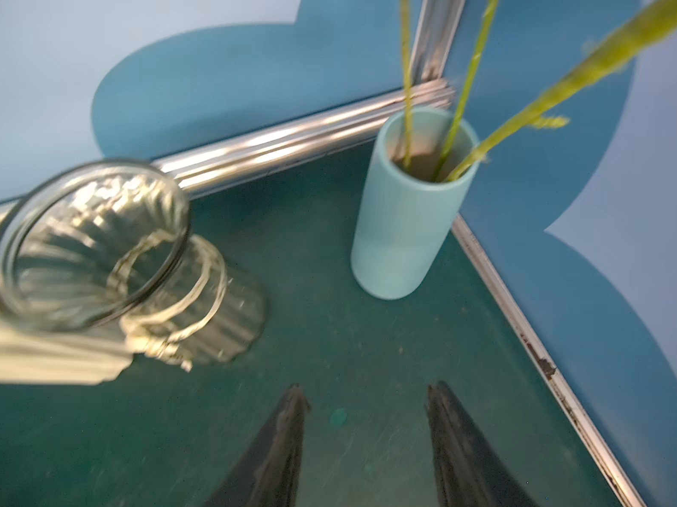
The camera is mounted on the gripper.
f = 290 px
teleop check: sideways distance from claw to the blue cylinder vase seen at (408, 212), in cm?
3 cm to the right.
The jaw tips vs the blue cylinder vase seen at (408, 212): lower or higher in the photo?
Lower.
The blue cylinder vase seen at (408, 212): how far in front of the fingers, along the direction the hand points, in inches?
5 in.
